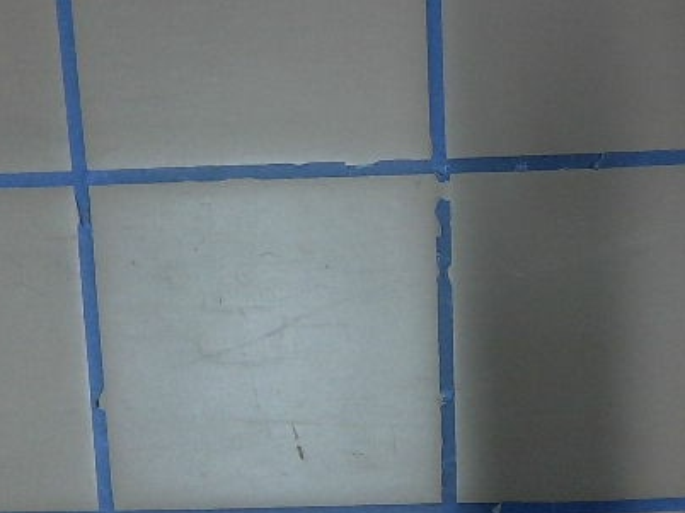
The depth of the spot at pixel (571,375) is 530 millimeters.
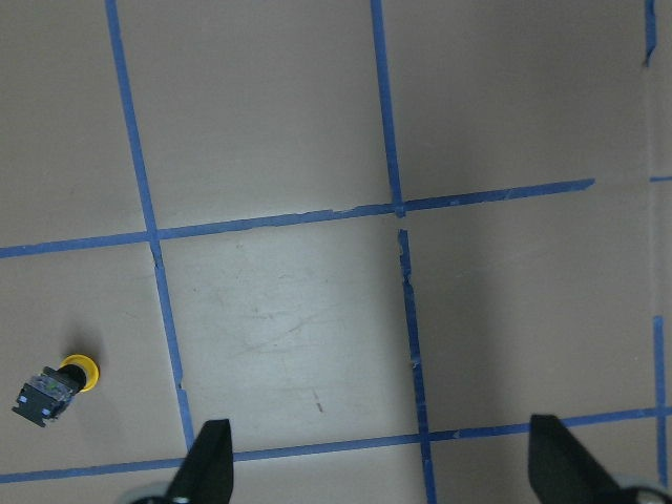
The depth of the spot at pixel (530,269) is 474 millimeters.
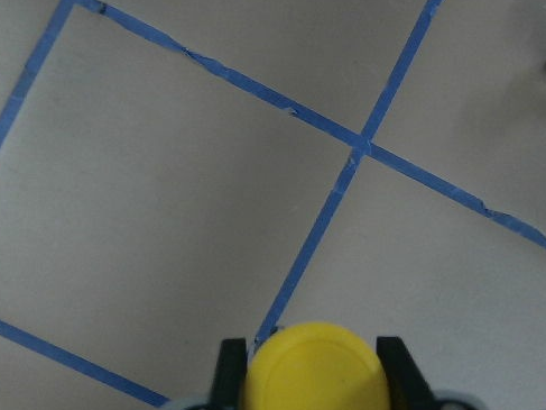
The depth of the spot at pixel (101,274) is 388 millimeters.
